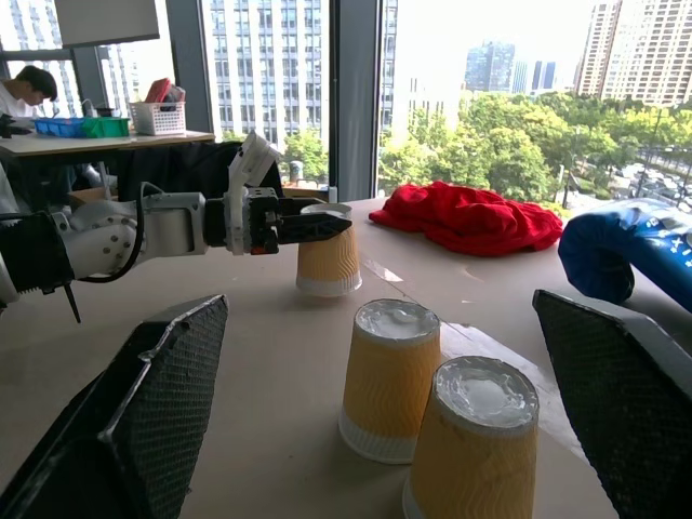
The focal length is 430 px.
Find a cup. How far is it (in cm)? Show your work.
Location: (395, 341)
Edges: (378, 460), (403, 300)
Apparent span = sqrt((403 - 378)**2 + (460 - 300)**2) = 162 px
Physical span ~ 10.1 cm
Distance from the camera = focal length * physical span / apparent span = 430 * 10.1 / 162 = 26.8 cm
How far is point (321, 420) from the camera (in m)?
0.302
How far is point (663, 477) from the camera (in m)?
0.063
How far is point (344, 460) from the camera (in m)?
0.271
